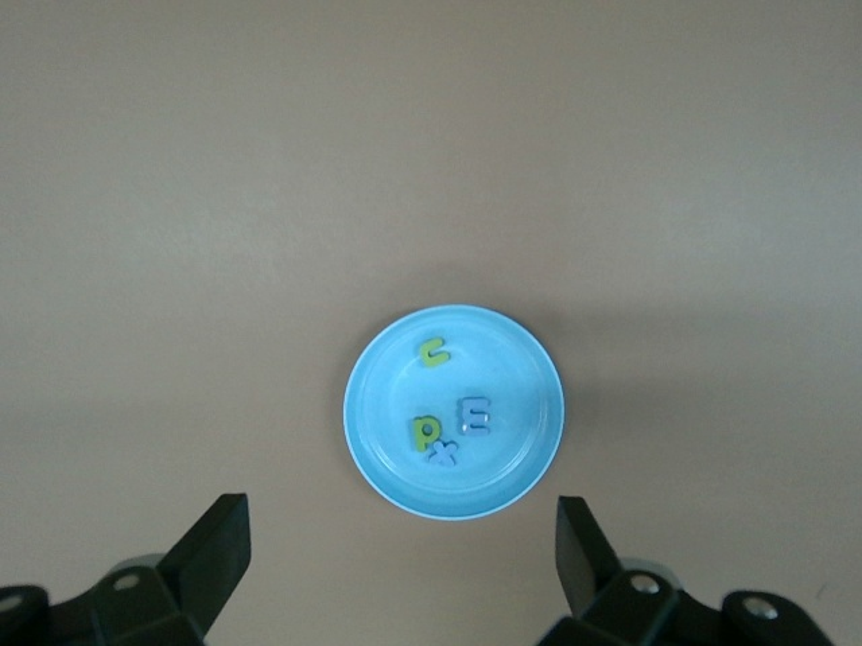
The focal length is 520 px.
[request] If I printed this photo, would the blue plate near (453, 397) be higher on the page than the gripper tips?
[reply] Yes.
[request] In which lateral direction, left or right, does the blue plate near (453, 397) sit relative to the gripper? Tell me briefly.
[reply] The answer is right.
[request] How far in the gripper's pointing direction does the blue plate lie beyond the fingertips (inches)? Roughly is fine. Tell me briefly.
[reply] It's 13 in.
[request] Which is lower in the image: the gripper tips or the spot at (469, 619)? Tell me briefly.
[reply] The spot at (469, 619) is lower in the image.
